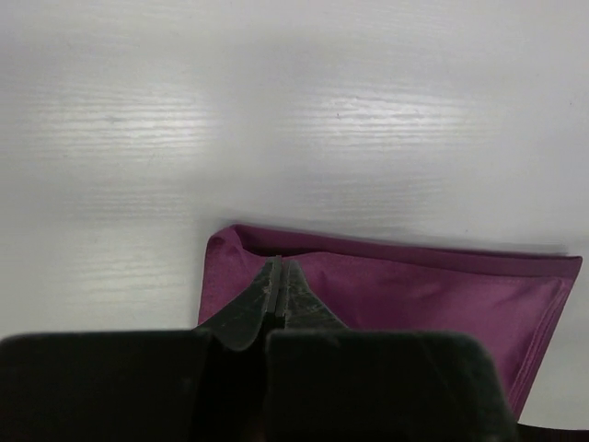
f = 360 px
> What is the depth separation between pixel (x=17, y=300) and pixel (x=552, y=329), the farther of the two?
about 7.0 cm
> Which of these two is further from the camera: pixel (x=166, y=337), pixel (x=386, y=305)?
pixel (x=386, y=305)
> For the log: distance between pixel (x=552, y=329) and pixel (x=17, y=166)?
about 35.3 cm
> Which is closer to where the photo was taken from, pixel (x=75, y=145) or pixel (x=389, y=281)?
pixel (x=75, y=145)
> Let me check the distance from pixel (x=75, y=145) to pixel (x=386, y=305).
about 19.6 cm
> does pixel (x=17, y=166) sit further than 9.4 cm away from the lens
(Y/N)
Y
